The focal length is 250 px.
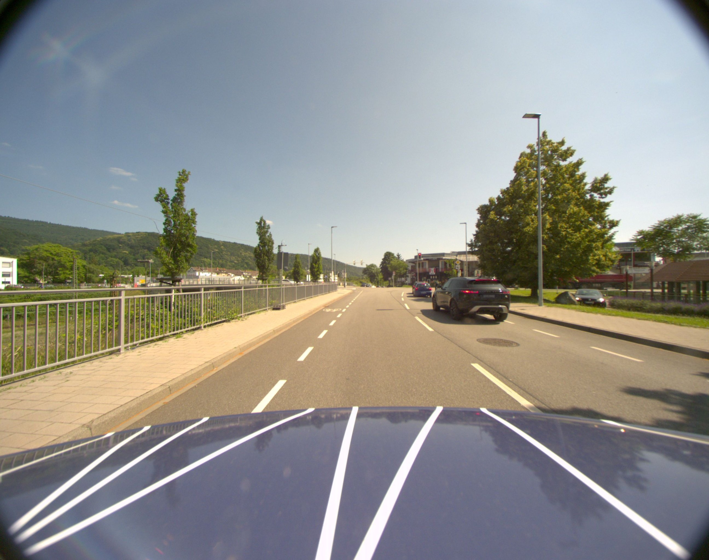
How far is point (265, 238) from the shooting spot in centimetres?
1534

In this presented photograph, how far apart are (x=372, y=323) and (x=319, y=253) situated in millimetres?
20942

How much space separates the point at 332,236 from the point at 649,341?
31588mm

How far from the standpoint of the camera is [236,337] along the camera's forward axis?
7.08 meters

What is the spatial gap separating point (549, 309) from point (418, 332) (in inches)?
359

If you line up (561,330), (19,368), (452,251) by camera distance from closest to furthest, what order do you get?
(19,368) < (561,330) < (452,251)

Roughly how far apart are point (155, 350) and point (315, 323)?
205 inches

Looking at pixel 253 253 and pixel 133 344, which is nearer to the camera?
pixel 133 344

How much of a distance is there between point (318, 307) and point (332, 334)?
7.21 metres

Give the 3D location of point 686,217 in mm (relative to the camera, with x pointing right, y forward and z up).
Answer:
(36451, 27469, 7214)

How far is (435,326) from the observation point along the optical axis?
9.10 m

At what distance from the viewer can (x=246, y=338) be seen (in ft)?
23.0

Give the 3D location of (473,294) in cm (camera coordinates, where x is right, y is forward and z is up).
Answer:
(396, 839, -41)

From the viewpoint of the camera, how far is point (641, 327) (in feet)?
26.6

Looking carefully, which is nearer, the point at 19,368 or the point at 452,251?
the point at 19,368

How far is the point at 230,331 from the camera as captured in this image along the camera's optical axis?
7877 millimetres

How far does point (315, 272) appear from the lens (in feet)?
95.4

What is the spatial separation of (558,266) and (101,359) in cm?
2083

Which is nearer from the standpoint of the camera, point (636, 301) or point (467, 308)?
point (467, 308)

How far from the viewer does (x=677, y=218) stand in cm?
2752

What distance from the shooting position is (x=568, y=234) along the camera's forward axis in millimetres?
15210

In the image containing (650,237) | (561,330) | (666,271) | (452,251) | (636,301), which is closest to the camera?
(561,330)

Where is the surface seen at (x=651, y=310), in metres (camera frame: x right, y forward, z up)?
(18.01, 15.19, -1.69)
